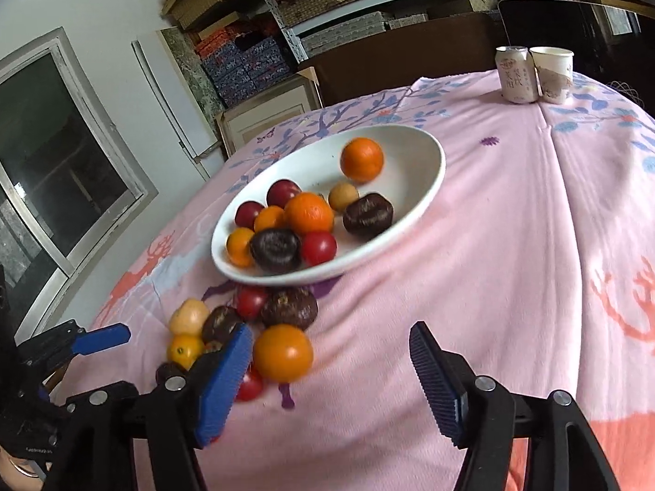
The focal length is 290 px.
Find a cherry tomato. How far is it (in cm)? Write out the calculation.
Location: (318, 245)
Opposite edges: (300, 253), (336, 241)
Size in the image = √((336 − 300)² + (253 − 241)²) = 38 px
Physical size ≈ 2.9 cm
Depth = focal length × physical size / size in the image = 290 × 2.9 / 38 = 22.1 cm
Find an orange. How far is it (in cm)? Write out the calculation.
Location: (362, 158)
Opposite edges: (342, 150), (381, 169)
Size in the image = √((381 − 342)² + (169 − 150)²) = 43 px
Physical size ≈ 4.5 cm
Depth = focal length × physical size / size in the image = 290 × 4.5 / 43 = 30.3 cm
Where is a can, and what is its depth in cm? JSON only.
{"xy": [515, 63], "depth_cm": 29.0}
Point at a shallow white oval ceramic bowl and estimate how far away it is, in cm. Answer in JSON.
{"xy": [411, 178], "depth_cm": 27.2}
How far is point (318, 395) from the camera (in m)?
0.161
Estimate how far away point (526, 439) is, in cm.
9.0
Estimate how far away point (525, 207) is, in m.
0.194
